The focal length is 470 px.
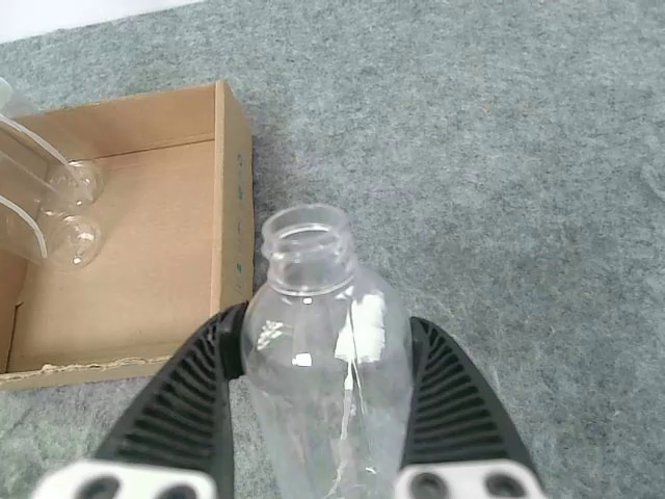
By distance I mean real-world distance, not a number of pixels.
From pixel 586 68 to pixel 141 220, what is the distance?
1.042ft

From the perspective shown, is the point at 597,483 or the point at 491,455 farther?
the point at 597,483

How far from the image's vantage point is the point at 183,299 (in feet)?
0.94

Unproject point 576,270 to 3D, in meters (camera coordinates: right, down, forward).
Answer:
(0.130, 0.011, 0.262)

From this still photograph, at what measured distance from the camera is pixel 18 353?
292 mm

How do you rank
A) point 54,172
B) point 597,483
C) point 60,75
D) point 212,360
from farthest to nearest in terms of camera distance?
point 60,75 → point 54,172 → point 597,483 → point 212,360

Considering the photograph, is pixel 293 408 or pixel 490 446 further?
pixel 293 408

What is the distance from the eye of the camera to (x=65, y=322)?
295mm

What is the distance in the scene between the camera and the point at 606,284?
256mm

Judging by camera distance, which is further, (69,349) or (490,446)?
(69,349)

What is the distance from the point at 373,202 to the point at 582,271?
5.00 inches

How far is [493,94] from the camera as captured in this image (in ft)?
1.06

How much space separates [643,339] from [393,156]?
6.98 inches

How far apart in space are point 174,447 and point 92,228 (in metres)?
0.27

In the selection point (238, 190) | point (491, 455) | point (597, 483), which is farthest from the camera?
point (238, 190)

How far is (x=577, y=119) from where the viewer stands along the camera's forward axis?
11.97 inches

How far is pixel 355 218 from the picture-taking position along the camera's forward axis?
0.30 metres

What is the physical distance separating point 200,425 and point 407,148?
25.4cm

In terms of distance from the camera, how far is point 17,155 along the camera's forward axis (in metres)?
0.30

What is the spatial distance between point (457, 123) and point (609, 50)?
11.9 cm

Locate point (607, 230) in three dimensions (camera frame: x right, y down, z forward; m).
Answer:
(0.151, -0.012, 0.269)

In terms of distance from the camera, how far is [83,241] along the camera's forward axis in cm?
31.2

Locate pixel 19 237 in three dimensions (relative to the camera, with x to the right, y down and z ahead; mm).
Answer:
(-203, -8, 295)
